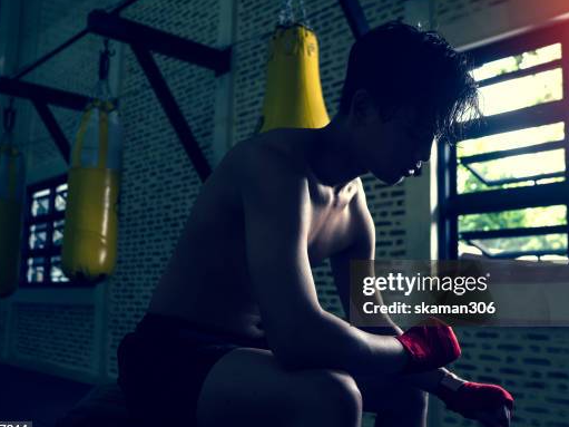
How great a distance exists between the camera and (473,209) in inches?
143

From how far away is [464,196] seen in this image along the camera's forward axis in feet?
12.1

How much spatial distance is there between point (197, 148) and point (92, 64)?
3.07 meters

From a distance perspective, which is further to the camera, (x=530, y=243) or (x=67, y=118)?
(x=530, y=243)

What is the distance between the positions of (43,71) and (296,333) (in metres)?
8.19

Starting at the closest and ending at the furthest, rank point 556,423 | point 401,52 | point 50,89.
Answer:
1. point 401,52
2. point 556,423
3. point 50,89

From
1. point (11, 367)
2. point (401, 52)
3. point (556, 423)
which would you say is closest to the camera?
point (401, 52)

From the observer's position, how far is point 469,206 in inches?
144

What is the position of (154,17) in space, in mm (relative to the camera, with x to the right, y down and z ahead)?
(-1389, -2089, 6417)

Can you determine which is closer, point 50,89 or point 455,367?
point 455,367

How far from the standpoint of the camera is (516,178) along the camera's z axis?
4.53 meters

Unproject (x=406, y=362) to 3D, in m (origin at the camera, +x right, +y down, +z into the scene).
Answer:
(0.26, 0.32, 1.29)

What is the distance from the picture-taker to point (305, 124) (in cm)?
307

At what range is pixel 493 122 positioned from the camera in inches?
142

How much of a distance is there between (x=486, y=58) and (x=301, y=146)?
2.66 metres

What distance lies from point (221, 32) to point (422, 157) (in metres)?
4.47

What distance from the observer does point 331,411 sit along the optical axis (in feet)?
3.56

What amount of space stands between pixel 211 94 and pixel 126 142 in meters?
1.41

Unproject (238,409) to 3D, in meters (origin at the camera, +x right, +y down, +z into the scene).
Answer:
(-0.09, 0.38, 1.17)

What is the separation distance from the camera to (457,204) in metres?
3.73

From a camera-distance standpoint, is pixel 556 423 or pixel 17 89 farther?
pixel 17 89

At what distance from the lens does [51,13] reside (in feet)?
27.2

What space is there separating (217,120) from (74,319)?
312 centimetres
